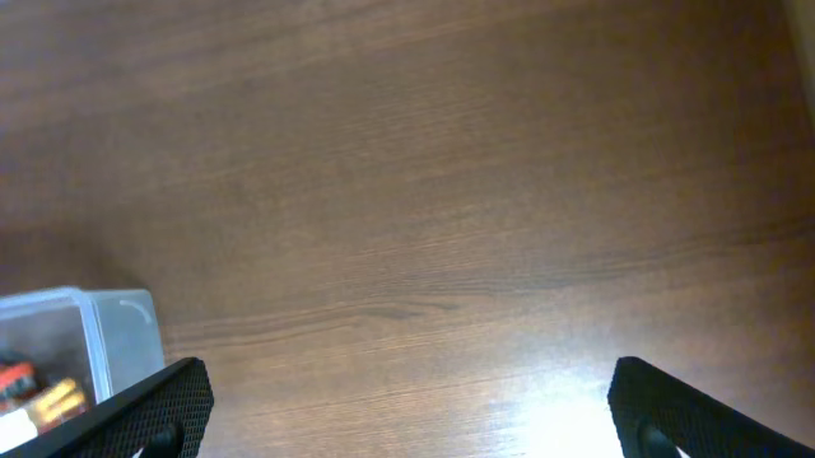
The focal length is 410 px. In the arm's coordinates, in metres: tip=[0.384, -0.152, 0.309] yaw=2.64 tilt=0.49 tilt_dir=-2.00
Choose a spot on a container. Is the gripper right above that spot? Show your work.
Container: pixel (99, 316)
Where the gripper would land: (416, 282)
Offset right in the picture ≈ -0.261 m
Offset up in the picture ≈ -0.026 m
Picture right, in the arm's axes = (cos(yaw), sin(yaw)) = (cos(2.64), sin(2.64)) = (-0.877, 0.481)
Picture up, in the arm's axes = (-sin(yaw), cos(yaw)) = (-0.481, -0.877)
Move = offset right × picture right + offset up × picture up = -0.261 × (-0.877, 0.481) + (-0.026) × (-0.481, -0.877) = (0.241, -0.103) m
New position = tip + move = (0.384, -0.152) + (0.241, -0.103) = (0.625, -0.255) m
Distance to move = √(0.241² + (-0.103)²) = 0.262 m
Lined up (within 0.02 m)? 0.262 ≥ 0.02, so no
